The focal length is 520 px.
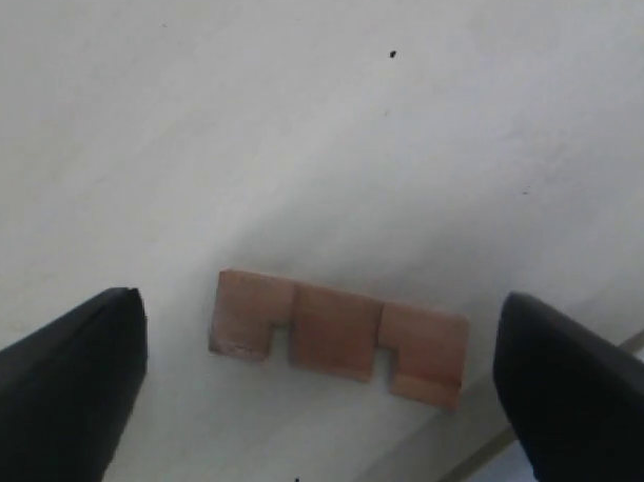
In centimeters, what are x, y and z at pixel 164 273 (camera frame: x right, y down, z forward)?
(-5.1, 1.0, 16.9)

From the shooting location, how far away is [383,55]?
152 mm

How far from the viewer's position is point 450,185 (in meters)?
0.149

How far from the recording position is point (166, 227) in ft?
0.554

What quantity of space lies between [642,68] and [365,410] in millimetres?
122

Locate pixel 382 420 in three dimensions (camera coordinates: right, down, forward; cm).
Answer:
(1.8, 5.2, 15.5)

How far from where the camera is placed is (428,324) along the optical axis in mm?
149

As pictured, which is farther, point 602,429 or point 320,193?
point 320,193

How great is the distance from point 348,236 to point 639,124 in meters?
0.084

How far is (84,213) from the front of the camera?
0.175 meters

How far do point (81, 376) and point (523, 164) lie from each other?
120 mm

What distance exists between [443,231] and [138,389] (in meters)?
0.090

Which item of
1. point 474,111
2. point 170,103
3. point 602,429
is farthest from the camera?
point 170,103

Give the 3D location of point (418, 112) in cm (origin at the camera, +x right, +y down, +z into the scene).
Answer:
(2.8, -3.8, 15.0)

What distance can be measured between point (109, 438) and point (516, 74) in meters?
0.133

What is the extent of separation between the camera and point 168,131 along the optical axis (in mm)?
168

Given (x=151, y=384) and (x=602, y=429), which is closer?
(x=602, y=429)

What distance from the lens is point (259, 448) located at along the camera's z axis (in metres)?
0.164

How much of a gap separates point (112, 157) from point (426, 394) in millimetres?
124

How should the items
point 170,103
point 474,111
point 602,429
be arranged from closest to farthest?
point 602,429 → point 474,111 → point 170,103

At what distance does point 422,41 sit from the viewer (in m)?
0.150

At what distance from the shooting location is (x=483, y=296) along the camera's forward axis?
14.8cm

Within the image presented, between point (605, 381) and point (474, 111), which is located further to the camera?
point (474, 111)
